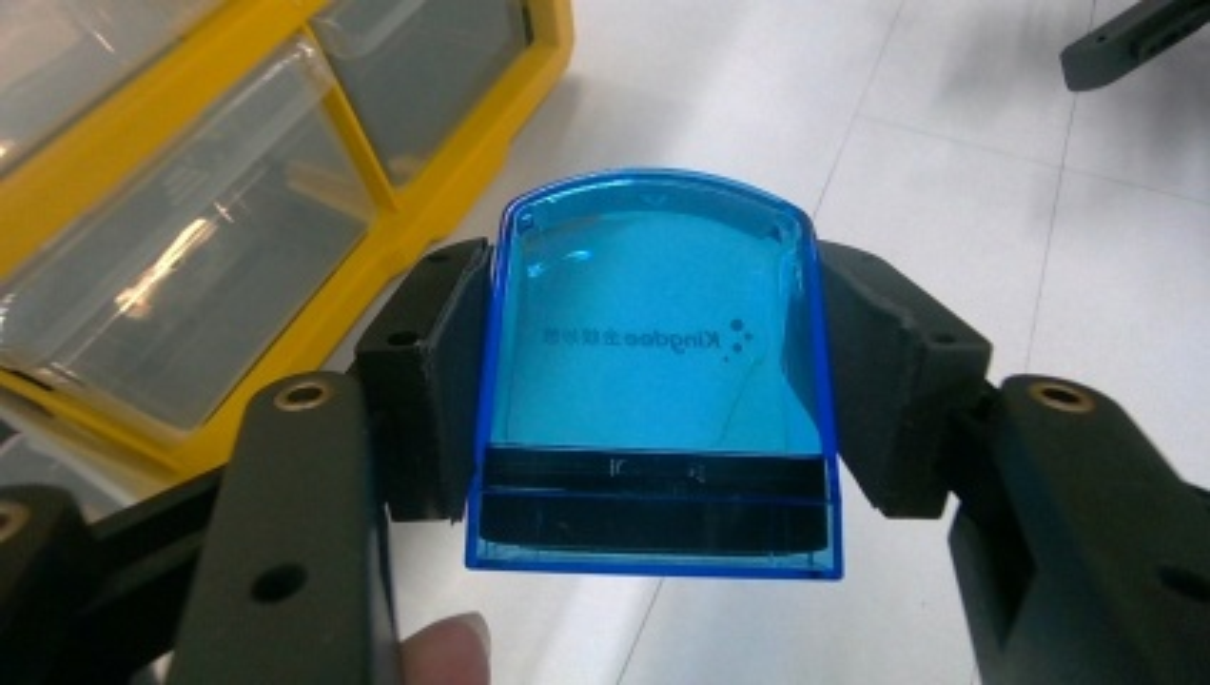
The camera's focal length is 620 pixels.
Question: Before I do anything, I need to know how wide the blue translucent box is.
Answer: Close to 5.2cm.

Question: i need the depth for the blue translucent box
Answer: Depth: 9.0cm.

Question: please estimate depth for the yellow organizer
Answer: Maybe 18.6cm.

